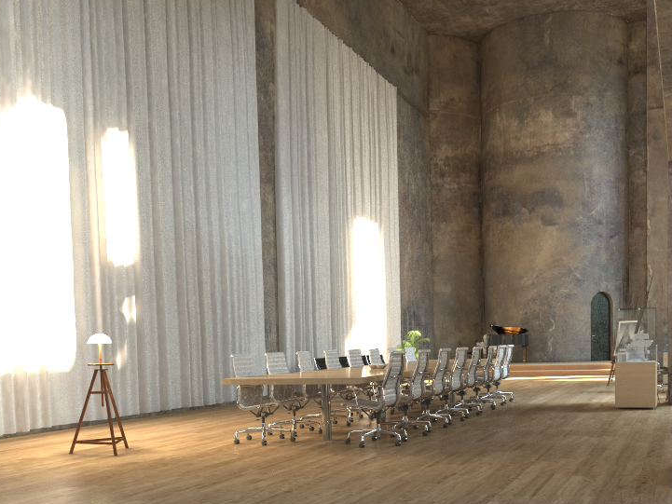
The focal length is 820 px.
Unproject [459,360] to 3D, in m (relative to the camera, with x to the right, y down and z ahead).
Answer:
(1.71, 1.48, 11.26)

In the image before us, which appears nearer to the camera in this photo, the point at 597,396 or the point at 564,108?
the point at 597,396

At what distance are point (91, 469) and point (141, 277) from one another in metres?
6.00

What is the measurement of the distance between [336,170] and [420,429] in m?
11.6

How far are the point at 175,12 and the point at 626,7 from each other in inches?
696

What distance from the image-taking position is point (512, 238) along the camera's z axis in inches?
1091

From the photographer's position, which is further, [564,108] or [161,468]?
[564,108]

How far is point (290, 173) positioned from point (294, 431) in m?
9.25

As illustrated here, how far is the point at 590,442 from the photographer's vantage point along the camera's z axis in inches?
327

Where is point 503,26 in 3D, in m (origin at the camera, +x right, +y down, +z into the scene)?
(5.60, -7.36, 28.69)

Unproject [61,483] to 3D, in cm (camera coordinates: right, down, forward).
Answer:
(-232, 193, 679)

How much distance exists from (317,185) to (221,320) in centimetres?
545

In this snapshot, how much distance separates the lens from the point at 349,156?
71.5 ft

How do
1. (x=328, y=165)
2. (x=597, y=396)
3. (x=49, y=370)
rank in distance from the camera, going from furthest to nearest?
(x=328, y=165) → (x=597, y=396) → (x=49, y=370)

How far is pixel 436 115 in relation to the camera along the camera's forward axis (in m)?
29.3

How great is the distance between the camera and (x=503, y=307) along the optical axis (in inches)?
1094

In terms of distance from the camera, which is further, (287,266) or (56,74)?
(287,266)

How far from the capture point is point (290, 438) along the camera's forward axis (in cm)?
959

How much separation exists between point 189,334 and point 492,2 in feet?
56.5

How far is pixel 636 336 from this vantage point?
22482 mm

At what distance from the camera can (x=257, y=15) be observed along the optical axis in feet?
59.3

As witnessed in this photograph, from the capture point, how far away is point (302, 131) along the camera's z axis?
19.2 meters

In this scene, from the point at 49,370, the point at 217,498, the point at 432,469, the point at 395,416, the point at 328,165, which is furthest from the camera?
the point at 328,165
